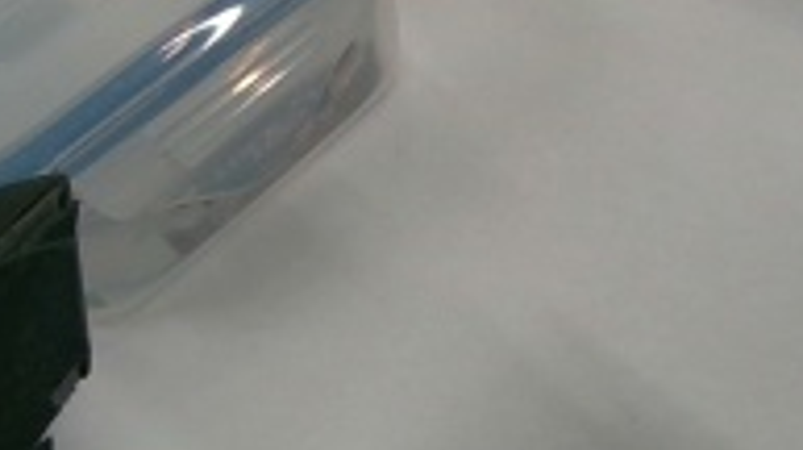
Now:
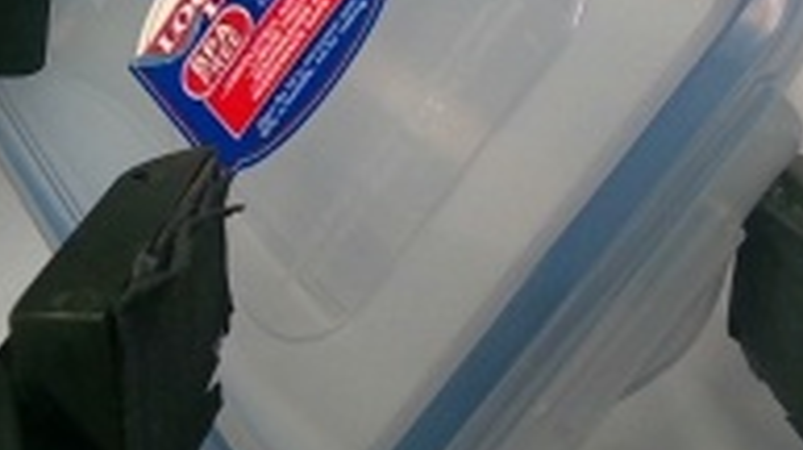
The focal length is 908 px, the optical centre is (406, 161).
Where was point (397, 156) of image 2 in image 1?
out of view
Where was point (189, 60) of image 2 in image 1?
out of view
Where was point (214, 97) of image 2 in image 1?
out of view
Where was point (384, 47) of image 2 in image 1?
out of view
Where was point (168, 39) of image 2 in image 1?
out of view
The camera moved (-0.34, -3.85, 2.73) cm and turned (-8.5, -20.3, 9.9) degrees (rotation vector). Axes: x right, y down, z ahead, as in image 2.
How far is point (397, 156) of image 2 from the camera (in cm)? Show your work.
In image 1: out of view, so can't triangulate
Depth by eye: about 8.9 cm
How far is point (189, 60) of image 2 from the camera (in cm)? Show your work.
In image 1: out of view, so can't triangulate
Depth by eye: about 10.9 cm
